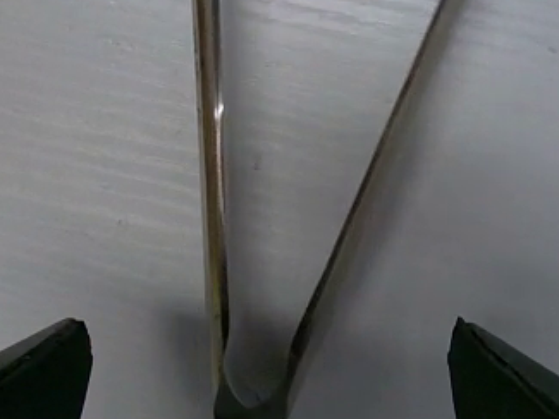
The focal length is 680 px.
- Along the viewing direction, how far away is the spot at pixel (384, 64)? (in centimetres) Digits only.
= 16.5
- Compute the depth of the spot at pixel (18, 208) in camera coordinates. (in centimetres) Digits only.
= 18.3
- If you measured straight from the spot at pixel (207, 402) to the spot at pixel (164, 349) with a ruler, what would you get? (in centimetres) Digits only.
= 2.0
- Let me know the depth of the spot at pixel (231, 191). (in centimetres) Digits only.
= 17.6
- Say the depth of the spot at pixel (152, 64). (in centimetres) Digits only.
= 17.1
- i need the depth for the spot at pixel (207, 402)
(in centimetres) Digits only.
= 19.0
